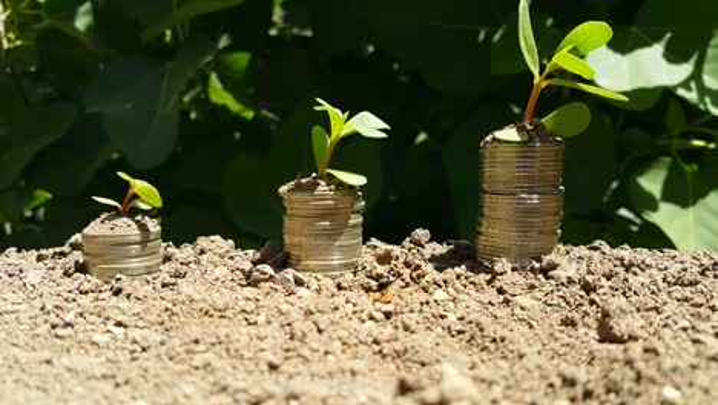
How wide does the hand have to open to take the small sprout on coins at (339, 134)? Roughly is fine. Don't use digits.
Two centimetres
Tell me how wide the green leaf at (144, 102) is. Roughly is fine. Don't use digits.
Four centimetres
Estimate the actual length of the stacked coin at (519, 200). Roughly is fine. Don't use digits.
Four centimetres
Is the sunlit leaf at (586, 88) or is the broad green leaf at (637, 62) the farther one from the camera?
The broad green leaf
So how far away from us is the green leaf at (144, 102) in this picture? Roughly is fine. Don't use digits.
Fifty-six centimetres
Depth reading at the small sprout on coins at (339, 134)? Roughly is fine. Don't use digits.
Thirty-eight centimetres
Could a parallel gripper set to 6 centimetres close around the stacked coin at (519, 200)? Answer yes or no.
Yes
